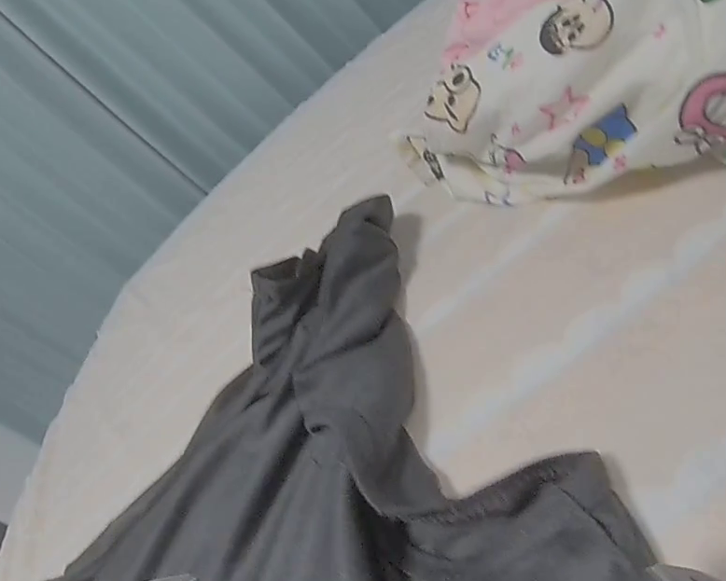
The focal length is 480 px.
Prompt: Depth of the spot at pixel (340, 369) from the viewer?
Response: 253 millimetres.

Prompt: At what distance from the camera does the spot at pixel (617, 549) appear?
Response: 113 millimetres.

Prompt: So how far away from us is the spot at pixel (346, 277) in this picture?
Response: 296 millimetres.

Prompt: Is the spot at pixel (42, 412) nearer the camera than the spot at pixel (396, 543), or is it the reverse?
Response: The spot at pixel (396, 543).

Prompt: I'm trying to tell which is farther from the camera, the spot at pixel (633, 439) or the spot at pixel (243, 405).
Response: The spot at pixel (243, 405).

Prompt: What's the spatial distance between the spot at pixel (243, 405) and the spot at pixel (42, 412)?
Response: 2320 millimetres.

